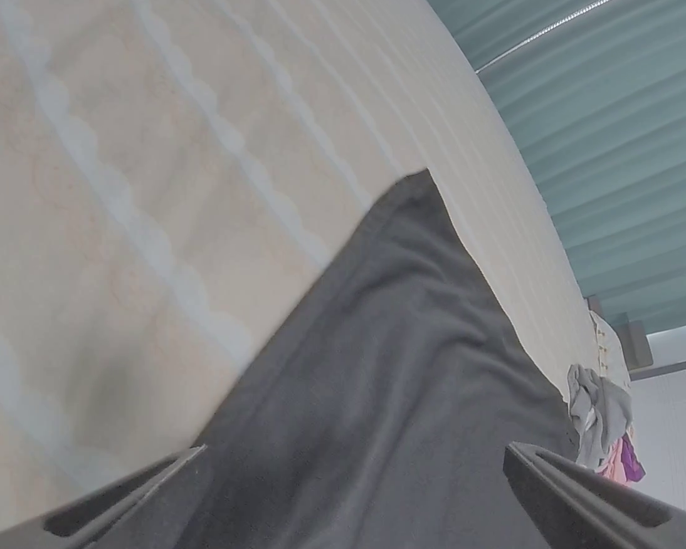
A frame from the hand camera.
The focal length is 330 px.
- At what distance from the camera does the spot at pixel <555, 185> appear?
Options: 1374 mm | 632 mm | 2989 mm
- 1374 mm
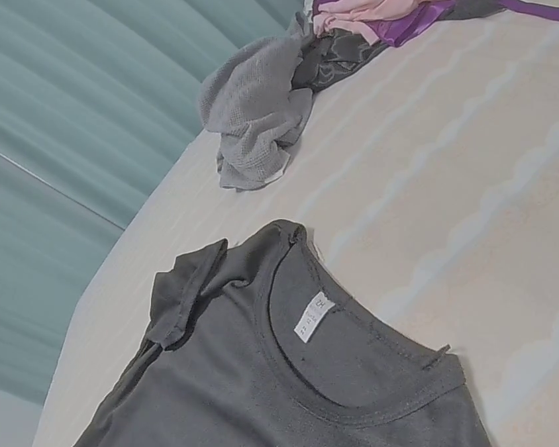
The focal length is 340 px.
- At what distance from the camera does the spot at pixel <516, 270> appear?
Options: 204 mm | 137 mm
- 137 mm
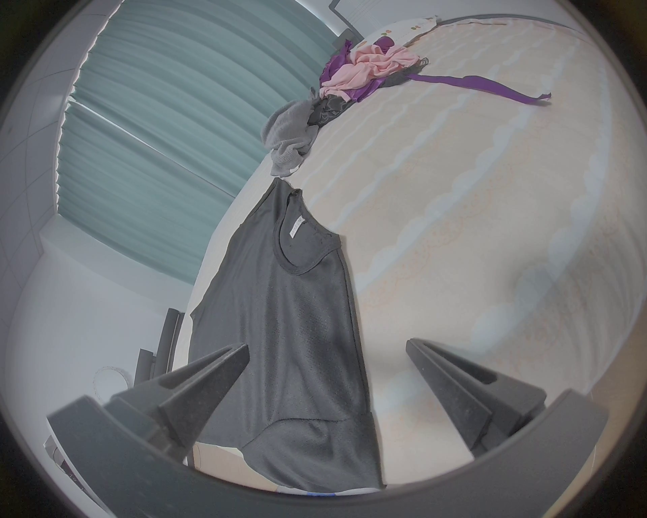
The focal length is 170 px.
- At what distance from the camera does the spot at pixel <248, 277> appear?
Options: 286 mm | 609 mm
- 286 mm
